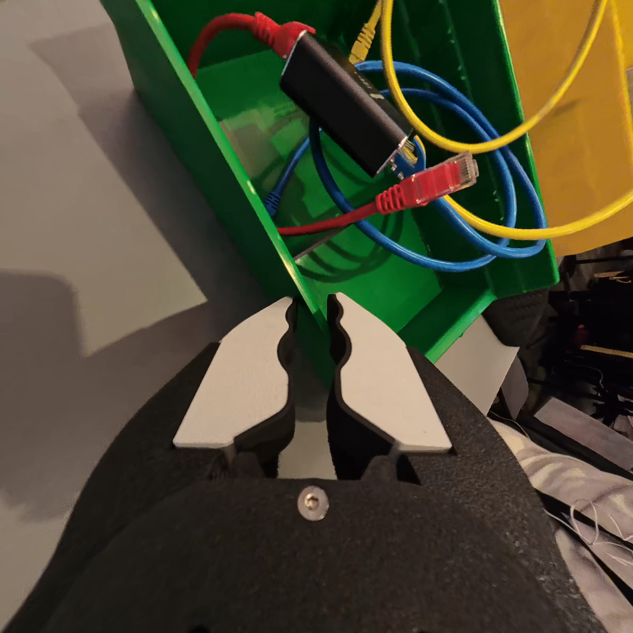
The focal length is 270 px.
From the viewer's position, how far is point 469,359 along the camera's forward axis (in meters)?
0.35

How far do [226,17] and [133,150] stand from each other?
0.09m

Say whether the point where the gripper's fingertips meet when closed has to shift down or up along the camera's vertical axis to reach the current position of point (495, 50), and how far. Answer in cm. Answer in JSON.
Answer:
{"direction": "up", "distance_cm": 16.5}

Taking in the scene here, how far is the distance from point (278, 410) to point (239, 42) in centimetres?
23.5

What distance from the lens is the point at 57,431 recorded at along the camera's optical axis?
6.19 inches

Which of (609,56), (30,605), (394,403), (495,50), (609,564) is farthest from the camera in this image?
(609,564)

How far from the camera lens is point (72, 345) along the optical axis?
15.8cm

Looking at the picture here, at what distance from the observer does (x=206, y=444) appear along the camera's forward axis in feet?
0.20

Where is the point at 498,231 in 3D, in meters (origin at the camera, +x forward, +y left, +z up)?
(0.160, -0.109, 0.051)

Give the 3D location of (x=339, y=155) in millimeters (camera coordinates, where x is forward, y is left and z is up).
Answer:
(232, -20, 141)

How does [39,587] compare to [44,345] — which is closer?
[39,587]

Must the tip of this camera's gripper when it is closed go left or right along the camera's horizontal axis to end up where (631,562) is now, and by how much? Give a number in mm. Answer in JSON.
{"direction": "right", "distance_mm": 361}

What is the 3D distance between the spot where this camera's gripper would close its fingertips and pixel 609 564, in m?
0.48

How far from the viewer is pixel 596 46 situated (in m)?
0.21

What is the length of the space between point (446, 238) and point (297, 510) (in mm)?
275

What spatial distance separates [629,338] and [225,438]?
1997 millimetres

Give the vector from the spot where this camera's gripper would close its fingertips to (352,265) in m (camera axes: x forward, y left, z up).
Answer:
(0.096, -0.034, 0.037)

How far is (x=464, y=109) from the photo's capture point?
0.19m

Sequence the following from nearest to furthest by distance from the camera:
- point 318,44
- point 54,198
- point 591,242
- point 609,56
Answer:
1. point 318,44
2. point 54,198
3. point 609,56
4. point 591,242

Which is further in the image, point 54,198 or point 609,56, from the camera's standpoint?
point 609,56

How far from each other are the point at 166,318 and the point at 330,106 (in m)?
0.16

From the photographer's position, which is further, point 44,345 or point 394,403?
point 44,345

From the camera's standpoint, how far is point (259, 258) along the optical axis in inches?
6.06

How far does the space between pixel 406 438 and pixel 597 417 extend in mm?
2824

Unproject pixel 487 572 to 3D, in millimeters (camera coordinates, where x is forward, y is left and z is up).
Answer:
(42, -27, -40)

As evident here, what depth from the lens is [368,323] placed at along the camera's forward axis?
105 millimetres

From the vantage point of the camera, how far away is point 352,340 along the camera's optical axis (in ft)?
0.32
